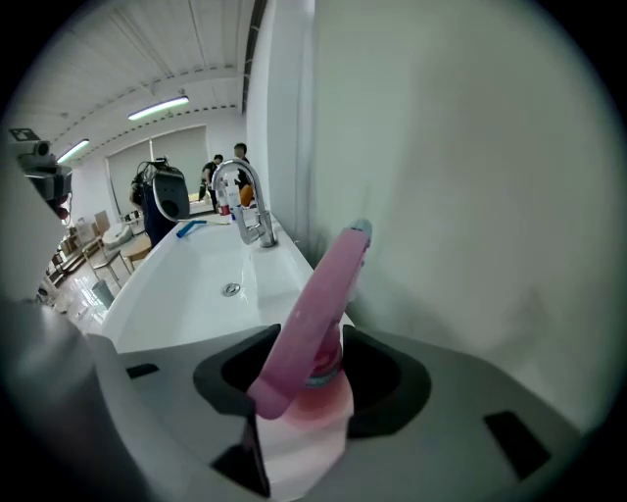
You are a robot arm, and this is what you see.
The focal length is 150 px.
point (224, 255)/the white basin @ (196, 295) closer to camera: The white basin @ (196, 295)
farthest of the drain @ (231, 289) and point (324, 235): Point (324, 235)
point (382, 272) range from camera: 13.2 inches
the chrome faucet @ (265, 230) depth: 15.7 inches
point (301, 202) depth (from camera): 26.5 inches
